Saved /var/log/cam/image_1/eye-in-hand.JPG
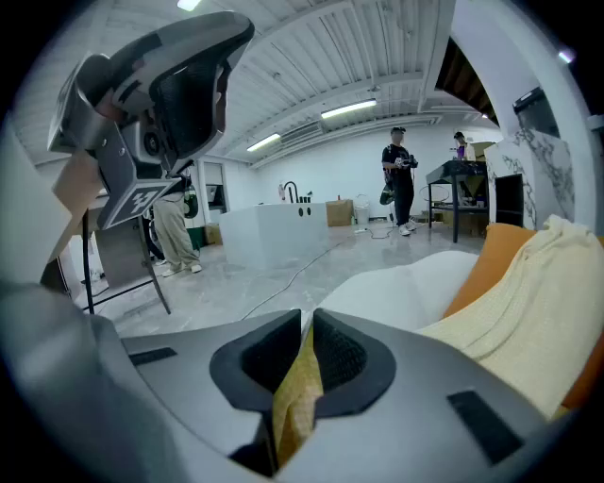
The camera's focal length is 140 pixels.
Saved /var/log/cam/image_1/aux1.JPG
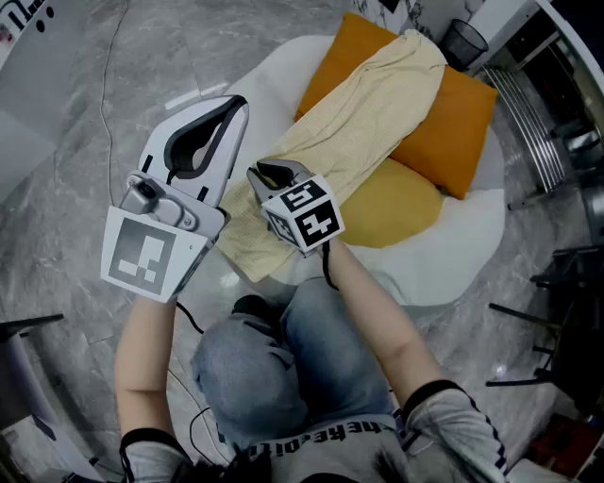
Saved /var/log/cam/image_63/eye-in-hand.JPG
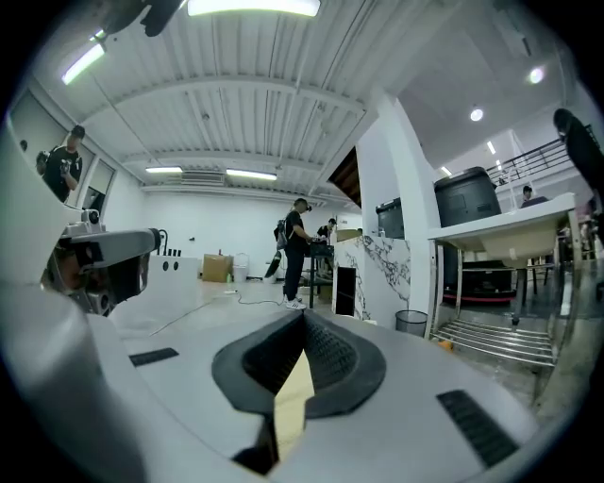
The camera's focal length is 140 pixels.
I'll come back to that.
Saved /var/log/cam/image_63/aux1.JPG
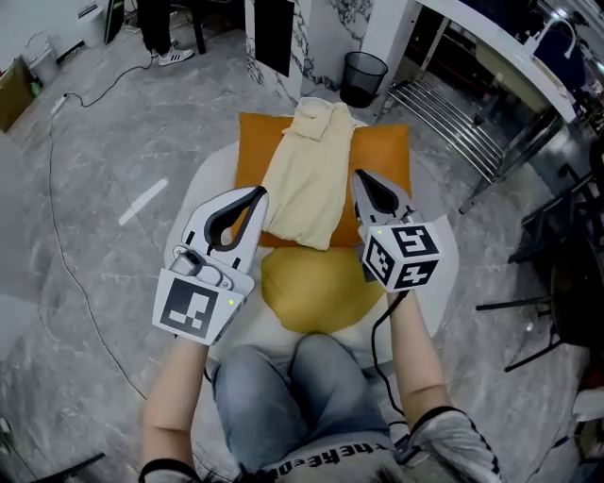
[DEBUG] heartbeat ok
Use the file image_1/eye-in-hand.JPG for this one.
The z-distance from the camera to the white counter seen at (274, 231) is 4.3 feet.
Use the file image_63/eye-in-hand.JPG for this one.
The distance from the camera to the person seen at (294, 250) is 6.4 feet.
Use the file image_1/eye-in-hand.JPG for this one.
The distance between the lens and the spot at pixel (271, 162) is 16.2 feet.
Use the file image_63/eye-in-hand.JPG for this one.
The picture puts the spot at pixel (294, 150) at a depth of 9.2 feet.
